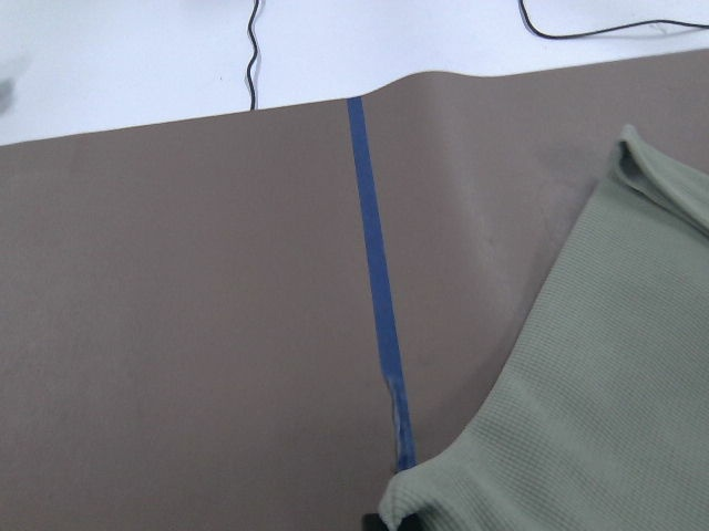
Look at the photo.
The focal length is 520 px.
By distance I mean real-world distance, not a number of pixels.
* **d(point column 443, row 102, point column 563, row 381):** 19.5 cm
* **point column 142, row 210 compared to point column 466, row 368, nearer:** point column 466, row 368
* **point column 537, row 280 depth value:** 26.4 cm
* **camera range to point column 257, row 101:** 52.1 cm
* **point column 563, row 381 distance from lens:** 23.5 cm
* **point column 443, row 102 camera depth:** 33.9 cm
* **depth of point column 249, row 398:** 24.5 cm
